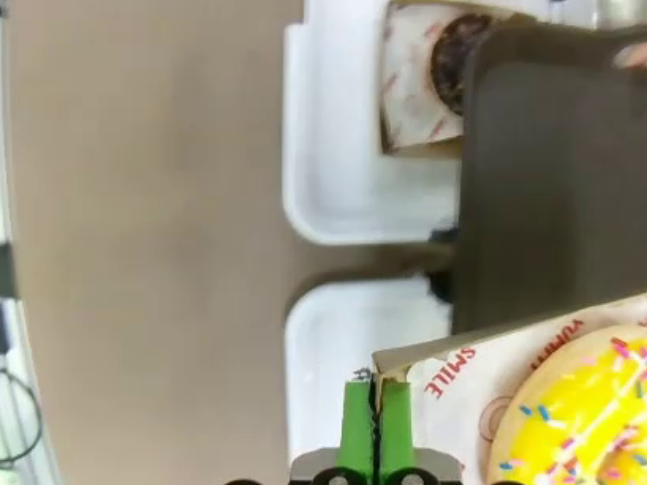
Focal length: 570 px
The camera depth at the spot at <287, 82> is 17.9 inches.
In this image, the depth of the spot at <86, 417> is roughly 20.0 inches.
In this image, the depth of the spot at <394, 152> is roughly 19.0 inches.
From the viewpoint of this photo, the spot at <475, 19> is 18.3 inches away.
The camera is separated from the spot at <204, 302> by 19.8 inches.
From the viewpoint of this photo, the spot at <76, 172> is 18.0 inches away.
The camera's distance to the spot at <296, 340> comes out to 19.6 inches.
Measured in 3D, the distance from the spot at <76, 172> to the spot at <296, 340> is 9.5 inches.
